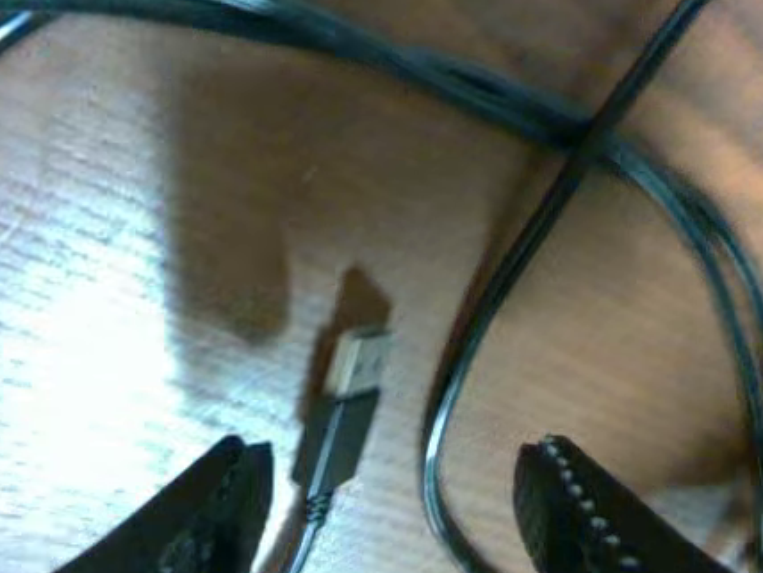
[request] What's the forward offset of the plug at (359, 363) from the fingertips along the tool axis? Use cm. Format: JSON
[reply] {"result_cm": 3}
